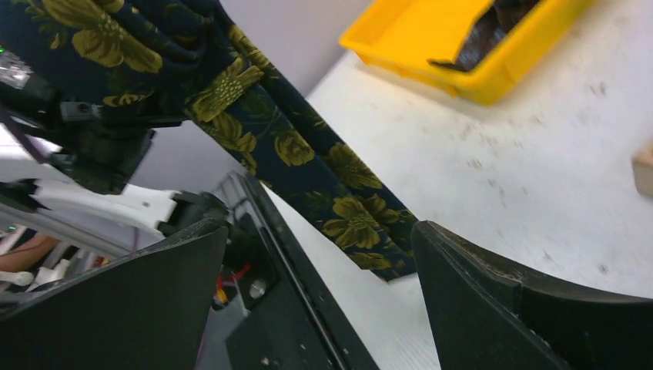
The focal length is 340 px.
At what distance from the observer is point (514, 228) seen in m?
0.31

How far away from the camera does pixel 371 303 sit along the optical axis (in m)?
0.37

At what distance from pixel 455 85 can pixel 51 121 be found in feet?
1.31

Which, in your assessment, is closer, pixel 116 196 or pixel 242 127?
pixel 242 127

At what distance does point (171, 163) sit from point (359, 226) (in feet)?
2.10

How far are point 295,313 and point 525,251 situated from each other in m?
0.27

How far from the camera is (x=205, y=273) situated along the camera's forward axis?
12.7 centimetres

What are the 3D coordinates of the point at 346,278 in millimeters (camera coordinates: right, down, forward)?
(28, 114, 407)

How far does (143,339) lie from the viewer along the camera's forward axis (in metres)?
0.08

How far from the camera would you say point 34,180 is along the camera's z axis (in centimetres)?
45.5

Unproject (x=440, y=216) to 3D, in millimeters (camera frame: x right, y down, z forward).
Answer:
(129, 35, 370)

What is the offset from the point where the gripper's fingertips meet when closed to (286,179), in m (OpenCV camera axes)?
(-0.019, -0.021, 0.048)

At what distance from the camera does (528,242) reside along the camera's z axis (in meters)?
0.30

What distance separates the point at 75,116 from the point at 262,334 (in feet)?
1.09

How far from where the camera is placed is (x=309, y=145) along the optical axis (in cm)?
19.0

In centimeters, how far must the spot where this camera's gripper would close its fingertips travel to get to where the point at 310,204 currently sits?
5.8

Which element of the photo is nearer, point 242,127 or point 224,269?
point 242,127

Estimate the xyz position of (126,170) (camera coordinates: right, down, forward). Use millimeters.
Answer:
(-189, -13, 318)

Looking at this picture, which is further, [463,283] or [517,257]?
[517,257]

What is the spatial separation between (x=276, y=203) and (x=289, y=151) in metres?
0.42

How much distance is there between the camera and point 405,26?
64.1 centimetres

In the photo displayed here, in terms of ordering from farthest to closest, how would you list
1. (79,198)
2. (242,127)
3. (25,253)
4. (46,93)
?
1. (25,253)
2. (79,198)
3. (46,93)
4. (242,127)

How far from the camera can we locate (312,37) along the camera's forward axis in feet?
2.44

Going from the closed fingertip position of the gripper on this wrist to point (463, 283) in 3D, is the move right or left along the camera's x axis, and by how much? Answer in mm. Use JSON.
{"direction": "right", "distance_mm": 44}

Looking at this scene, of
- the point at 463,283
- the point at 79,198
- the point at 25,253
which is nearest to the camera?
the point at 463,283

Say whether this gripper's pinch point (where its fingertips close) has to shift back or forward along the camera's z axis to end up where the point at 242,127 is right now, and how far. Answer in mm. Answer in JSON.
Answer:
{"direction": "forward", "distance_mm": 27}

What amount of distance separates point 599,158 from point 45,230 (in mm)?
832
